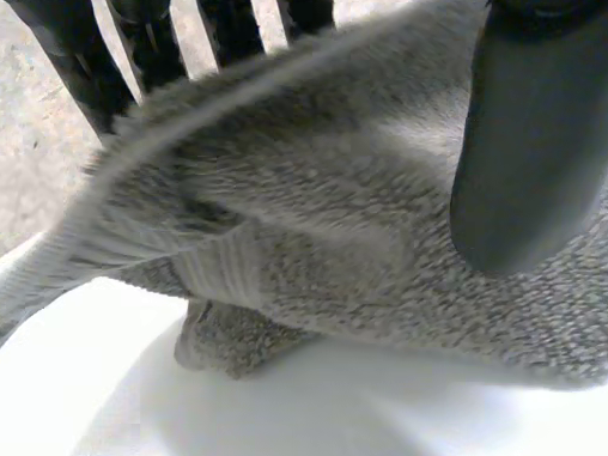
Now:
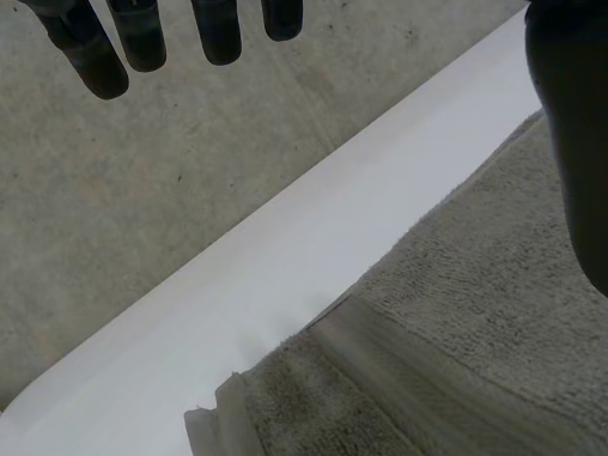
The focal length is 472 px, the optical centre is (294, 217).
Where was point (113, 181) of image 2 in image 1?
out of view
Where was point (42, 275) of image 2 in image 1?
out of view
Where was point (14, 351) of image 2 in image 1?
out of view
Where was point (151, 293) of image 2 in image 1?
out of view
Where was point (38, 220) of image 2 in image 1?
out of view
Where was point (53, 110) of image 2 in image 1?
out of view
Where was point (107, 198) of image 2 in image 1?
out of view
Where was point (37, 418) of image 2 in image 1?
out of view
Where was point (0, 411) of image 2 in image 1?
out of view
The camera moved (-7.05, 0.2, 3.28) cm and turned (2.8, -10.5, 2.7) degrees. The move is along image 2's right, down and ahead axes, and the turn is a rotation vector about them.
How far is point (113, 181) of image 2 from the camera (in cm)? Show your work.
Match in image 1: out of view, so can't triangulate
Depth by eye ≈ 61.2 cm
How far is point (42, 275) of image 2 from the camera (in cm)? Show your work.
Match in image 1: out of view, so can't triangulate
Depth by eye ≈ 59.7 cm
